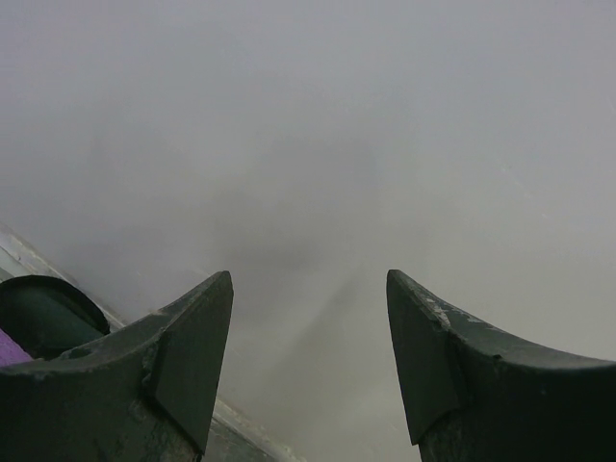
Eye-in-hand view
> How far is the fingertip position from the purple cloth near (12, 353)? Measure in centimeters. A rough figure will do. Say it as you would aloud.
twenty centimetres
